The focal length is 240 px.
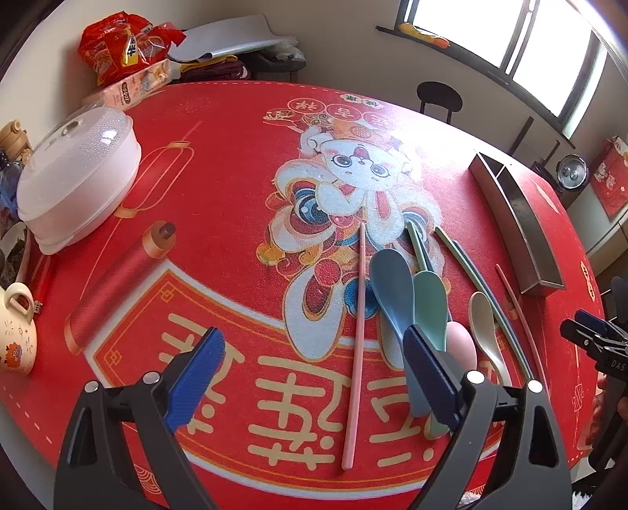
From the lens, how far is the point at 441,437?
0.144 metres

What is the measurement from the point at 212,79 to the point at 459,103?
100.2cm

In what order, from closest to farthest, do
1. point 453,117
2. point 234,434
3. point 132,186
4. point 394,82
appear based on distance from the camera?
point 234,434, point 132,186, point 394,82, point 453,117

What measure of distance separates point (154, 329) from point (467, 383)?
21.4 cm

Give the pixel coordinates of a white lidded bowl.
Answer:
[79, 177]

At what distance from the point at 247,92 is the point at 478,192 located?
503 mm

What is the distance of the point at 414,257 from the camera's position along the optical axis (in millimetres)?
239

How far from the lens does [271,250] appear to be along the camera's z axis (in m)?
0.221

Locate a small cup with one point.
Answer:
[14, 330]

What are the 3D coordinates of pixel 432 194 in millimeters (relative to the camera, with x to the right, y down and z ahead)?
(170, -94, 302)

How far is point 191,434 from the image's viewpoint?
0.423ft

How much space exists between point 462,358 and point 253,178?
287 millimetres

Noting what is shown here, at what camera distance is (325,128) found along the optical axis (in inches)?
13.99

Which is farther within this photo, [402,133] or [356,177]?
[402,133]

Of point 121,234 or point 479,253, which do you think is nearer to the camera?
point 121,234

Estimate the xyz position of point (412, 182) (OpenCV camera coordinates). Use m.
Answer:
(0.142, -0.112, 0.309)

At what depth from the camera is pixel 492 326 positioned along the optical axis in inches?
7.51

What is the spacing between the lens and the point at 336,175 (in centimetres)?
28.9

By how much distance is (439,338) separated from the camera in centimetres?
17.8
